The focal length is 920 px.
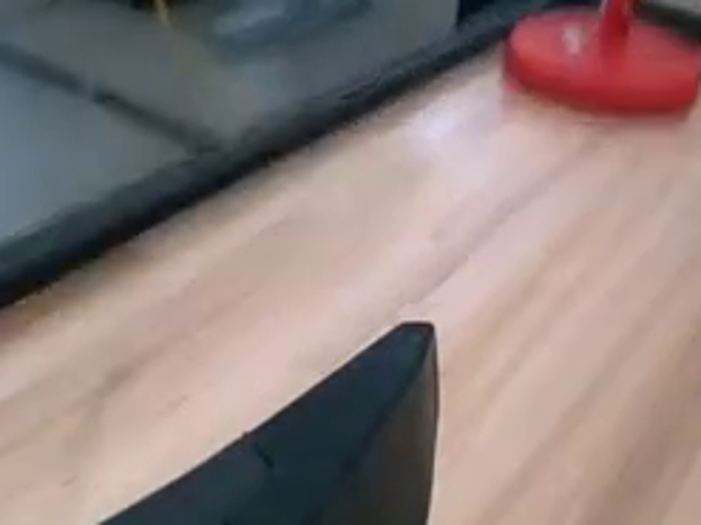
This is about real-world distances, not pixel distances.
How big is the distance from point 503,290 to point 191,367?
0.480 feet

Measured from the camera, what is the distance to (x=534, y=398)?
1.235 feet

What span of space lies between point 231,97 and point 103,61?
0.409 m

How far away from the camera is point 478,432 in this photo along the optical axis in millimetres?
359

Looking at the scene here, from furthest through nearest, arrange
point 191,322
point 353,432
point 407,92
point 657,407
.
point 407,92, point 191,322, point 657,407, point 353,432

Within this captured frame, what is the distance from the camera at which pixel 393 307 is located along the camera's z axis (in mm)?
424

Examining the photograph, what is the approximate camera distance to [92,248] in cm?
44.4

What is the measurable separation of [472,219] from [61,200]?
1.762m

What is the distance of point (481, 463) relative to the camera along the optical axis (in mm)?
346

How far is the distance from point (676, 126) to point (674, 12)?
213 millimetres

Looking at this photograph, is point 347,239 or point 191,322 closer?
point 191,322

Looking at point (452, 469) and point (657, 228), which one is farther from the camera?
point (657, 228)

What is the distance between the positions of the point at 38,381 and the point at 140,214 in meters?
0.110

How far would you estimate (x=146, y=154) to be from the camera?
7.544 feet

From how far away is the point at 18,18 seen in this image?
296.2 cm

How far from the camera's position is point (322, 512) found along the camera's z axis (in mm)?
66

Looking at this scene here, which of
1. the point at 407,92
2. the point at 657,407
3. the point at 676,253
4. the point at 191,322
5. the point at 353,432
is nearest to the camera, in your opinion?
the point at 353,432

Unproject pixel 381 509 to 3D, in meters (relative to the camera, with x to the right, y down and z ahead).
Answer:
(0.003, 0.021, 0.081)

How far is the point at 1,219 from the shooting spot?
80.38 inches

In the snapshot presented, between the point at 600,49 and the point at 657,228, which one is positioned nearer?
the point at 657,228

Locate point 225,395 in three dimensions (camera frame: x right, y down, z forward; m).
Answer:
(-0.046, 0.051, 0.374)

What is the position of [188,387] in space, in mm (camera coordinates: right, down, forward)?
(-60, 48, 379)

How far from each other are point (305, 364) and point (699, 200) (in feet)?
0.887
